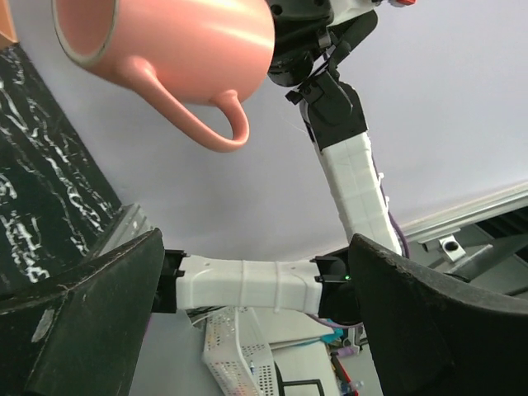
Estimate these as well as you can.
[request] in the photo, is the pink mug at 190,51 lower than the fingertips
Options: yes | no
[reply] no
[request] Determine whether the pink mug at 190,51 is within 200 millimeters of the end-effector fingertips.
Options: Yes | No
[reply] Yes
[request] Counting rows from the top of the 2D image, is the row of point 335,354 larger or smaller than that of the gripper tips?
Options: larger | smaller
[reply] larger
